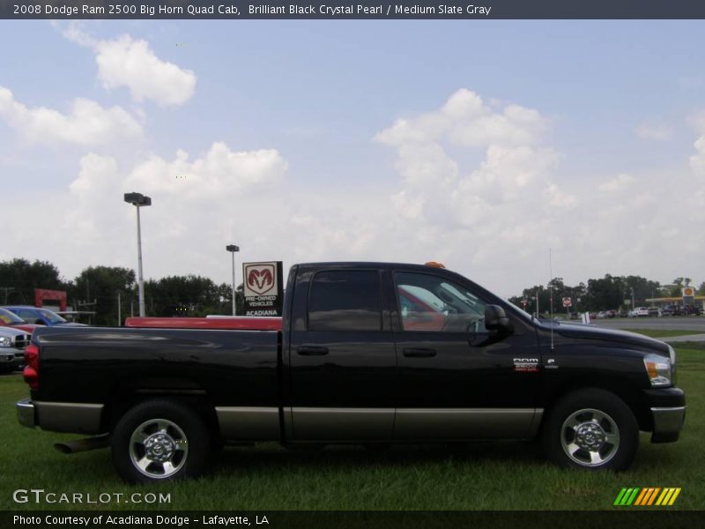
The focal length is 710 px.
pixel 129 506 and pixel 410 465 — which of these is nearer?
pixel 129 506

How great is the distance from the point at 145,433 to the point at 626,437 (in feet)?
12.5

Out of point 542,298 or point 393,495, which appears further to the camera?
point 542,298

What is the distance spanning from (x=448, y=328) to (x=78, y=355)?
2983mm

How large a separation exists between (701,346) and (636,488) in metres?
20.0

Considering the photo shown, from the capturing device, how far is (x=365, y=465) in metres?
6.09

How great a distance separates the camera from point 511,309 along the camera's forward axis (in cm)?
593

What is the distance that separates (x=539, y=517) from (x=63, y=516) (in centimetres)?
316

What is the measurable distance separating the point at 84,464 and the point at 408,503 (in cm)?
323

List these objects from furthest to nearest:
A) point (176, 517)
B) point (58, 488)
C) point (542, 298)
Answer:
point (542, 298)
point (58, 488)
point (176, 517)

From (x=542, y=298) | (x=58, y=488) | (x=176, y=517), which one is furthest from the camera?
(x=542, y=298)

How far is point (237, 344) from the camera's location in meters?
5.62

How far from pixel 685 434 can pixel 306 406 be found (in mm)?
4409

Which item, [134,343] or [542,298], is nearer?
[134,343]

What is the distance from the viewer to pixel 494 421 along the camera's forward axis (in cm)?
566

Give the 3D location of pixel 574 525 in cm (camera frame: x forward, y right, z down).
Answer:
(449, 141, 166)

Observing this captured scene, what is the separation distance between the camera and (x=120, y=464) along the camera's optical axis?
17.9 feet

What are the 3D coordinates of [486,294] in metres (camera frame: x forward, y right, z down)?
(5.93, 1.13, 0.25)

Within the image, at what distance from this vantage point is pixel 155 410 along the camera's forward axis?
5.54 meters

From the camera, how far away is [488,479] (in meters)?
5.52

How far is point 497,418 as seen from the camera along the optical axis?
5652 mm

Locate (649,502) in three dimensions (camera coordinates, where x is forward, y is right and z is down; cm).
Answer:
(498, 209, 167)

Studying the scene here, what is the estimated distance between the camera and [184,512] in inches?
187
